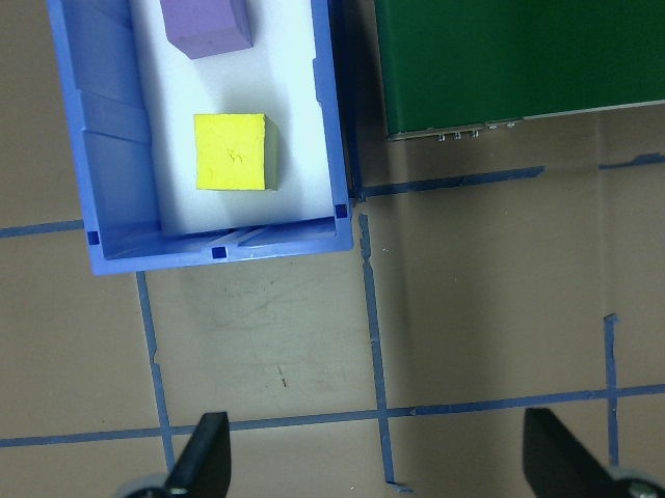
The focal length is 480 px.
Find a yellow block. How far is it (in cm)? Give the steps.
Location: (230, 151)
Edge pixels: (196, 151), (277, 151)
Size in pixels = 277 - 196 = 81 px
Physical size: about 7.3 cm
Distance = focal length * physical size / size in pixels = 480 * 7.3 / 81 = 43.3 cm
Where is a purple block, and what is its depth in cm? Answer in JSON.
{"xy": [207, 24], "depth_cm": 40.0}
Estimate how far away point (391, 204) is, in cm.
49.0
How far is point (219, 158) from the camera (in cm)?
40.9
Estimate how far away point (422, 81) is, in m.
0.406
